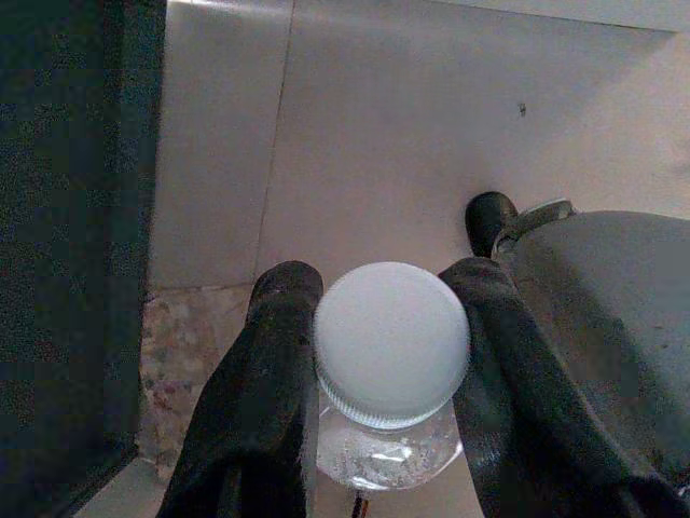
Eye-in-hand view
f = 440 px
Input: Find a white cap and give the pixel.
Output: 390,346
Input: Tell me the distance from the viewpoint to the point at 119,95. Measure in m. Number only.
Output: 0.670
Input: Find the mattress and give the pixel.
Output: not found
